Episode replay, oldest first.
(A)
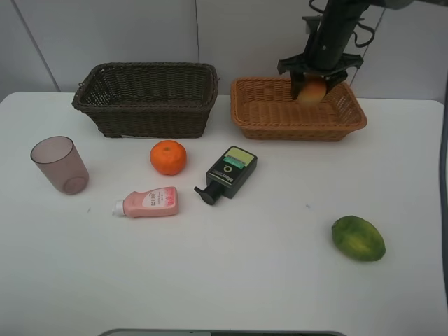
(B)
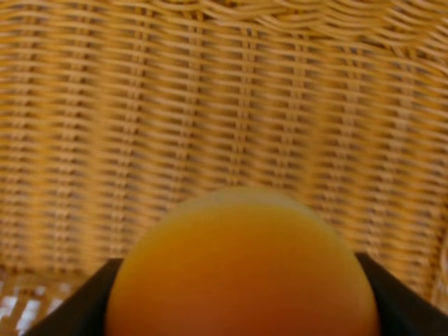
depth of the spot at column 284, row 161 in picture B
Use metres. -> 0.215 m
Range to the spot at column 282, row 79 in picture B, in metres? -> 0.211 m
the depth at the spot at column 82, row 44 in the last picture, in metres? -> 0.204 m
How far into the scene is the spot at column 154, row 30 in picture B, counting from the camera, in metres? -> 0.200 m
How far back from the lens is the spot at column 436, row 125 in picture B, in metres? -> 0.215 m
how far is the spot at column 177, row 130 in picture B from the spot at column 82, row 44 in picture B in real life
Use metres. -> 0.060 m
